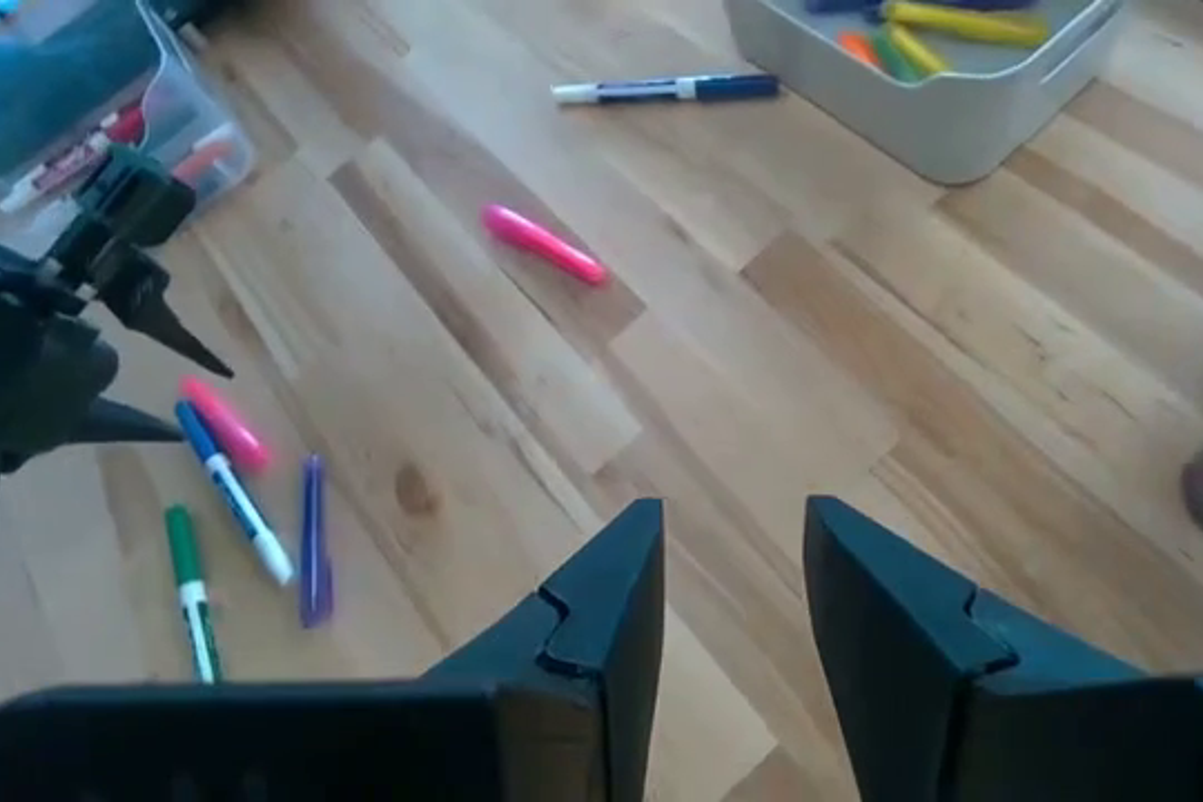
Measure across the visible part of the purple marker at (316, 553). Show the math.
Real size ≈ 8.7 cm
Opposite edges: (316, 455), (316, 624)
Apparent size = 624 - 455 = 169 px
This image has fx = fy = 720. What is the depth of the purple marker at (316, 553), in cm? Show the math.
Distance = focal length * real size / apparent size = 720 * 8.7 / 169 = 37.1 cm
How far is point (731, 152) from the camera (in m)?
0.399
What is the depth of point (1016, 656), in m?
0.061
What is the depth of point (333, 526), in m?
0.368
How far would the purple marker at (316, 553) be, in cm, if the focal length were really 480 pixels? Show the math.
Distance = focal length * real size / apparent size = 480 * 8.7 / 169 = 24.7 cm
